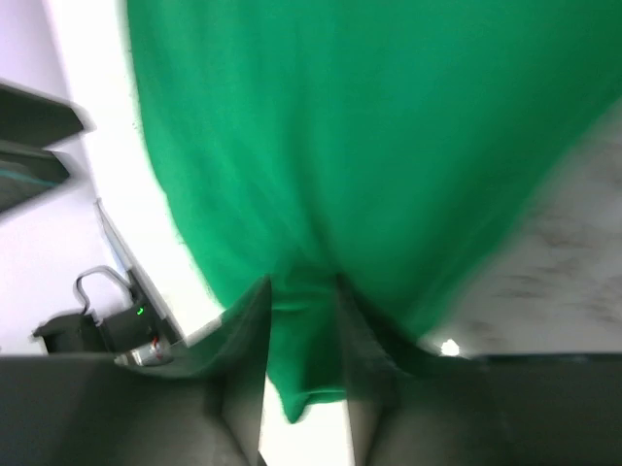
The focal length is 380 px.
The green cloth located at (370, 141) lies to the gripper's right.
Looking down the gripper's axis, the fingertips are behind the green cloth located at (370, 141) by 1 cm.
